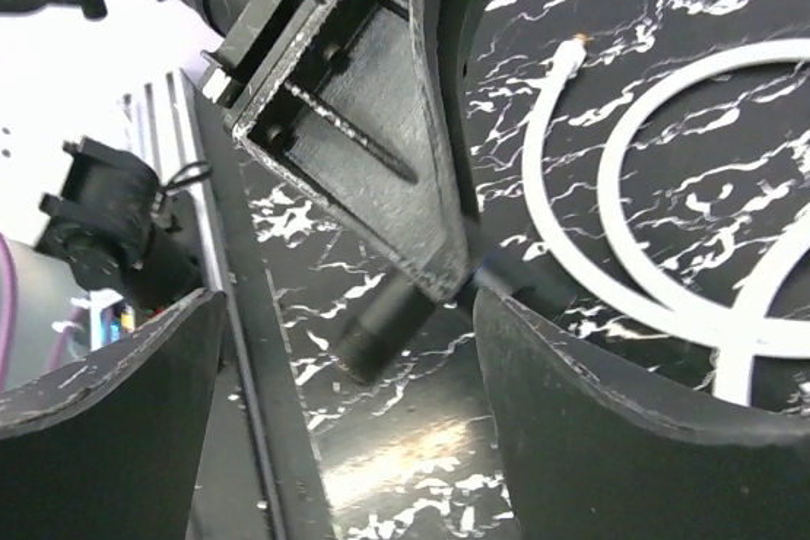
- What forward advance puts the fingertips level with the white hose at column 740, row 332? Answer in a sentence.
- Only counting the approach direction, the white hose at column 740, row 332 is forward of the fingertip plane by 6.0 centimetres.
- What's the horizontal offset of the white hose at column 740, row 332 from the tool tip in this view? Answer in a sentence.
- Taken left-right from the claw, the white hose at column 740, row 332 is located 20.1 centimetres to the right.
